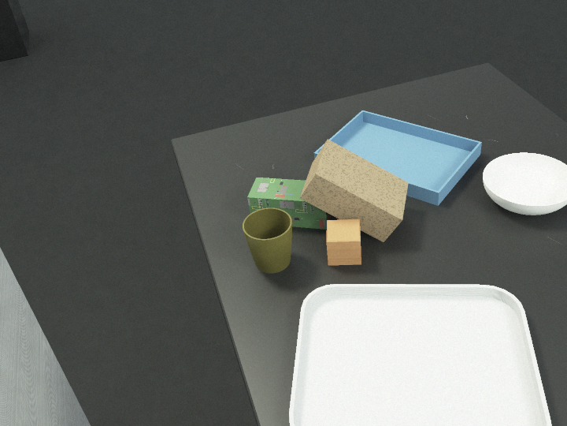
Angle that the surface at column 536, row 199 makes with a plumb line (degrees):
90 degrees
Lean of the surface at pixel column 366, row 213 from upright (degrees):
0 degrees
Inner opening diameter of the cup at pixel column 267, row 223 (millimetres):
58 millimeters
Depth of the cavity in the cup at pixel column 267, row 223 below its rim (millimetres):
57 millimeters
